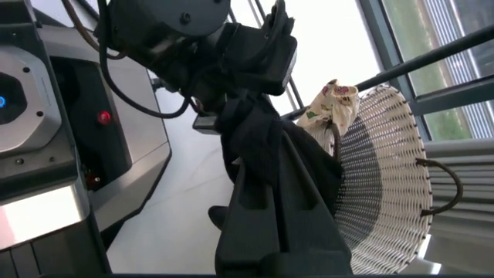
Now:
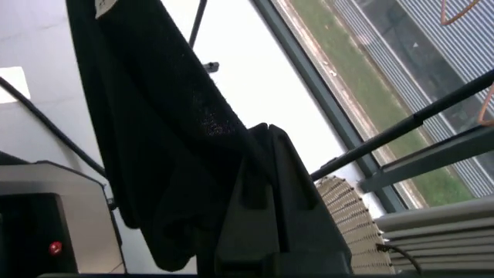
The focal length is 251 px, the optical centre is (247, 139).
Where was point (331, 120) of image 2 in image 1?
[375, 39]
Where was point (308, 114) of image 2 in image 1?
[351, 28]
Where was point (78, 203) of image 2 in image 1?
[121, 77]
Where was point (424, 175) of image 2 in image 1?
[463, 108]
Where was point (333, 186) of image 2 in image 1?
[382, 98]
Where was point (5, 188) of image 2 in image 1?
[46, 48]
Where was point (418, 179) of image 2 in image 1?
[455, 112]
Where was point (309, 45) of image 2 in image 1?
out of view
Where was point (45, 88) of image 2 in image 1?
out of view
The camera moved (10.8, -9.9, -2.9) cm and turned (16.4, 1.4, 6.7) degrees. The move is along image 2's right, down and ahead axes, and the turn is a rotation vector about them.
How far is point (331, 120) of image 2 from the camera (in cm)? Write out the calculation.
Same point in image 1: (375, 39)
Lens distortion: small
Without the rotation = (375, 39) rotated by (-16.4, -1.4, -6.7) degrees = (351, 104)
Parallax in x = 351 - 331 = 20 px
Pixels from centre = 351 - 247 = 104 px
Depth = (focal length * move right - pixels from centre * move ahead) / parallax = (251 * 10.8 - 104 * (-2.9)) / 20 = (2710.8 - (-301.6)) / 20 = 3012.4 / 20 = 150.6 cm
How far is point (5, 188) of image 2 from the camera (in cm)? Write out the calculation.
Same point in image 1: (46, 48)
Lens distortion: too large to triangulate
Estimated depth: about 55.9 cm
